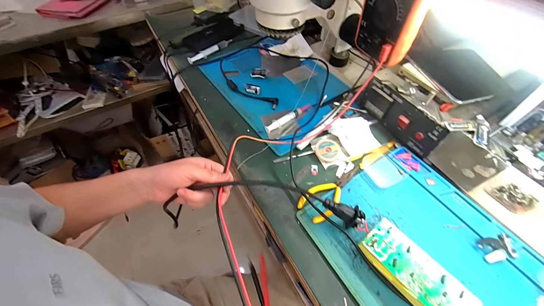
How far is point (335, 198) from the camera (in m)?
0.38
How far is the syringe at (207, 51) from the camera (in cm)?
62.0
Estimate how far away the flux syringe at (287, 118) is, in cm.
47.5
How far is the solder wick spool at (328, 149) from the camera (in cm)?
42.7
